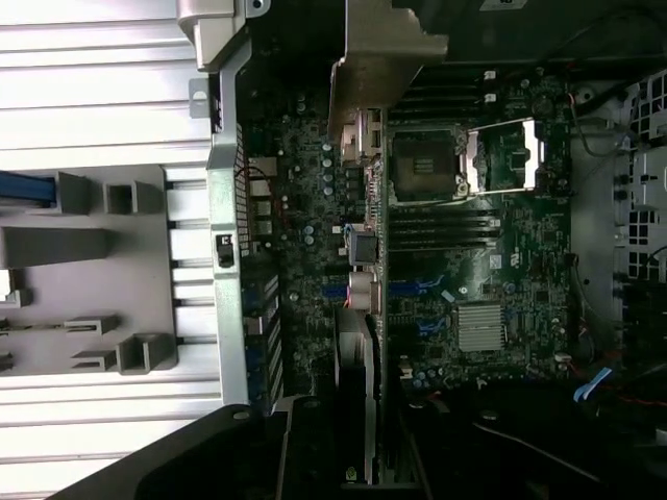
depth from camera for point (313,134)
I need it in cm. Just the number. 38.9
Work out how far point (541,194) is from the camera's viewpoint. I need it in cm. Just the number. 39.3
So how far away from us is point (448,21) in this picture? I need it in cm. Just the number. 30.3
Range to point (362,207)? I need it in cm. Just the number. 39.3
